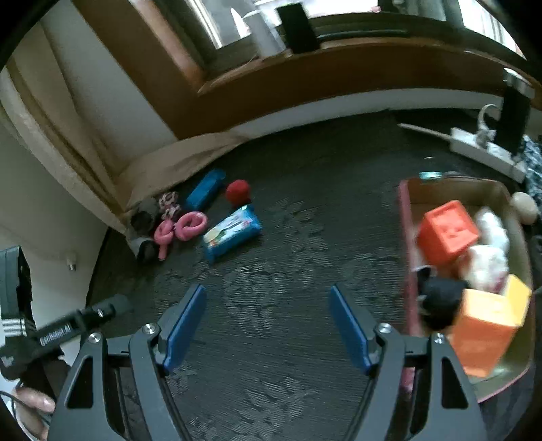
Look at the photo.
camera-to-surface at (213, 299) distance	28.5 centimeters
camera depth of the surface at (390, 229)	23.6 centimeters
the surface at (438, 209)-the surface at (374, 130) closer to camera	the surface at (438, 209)
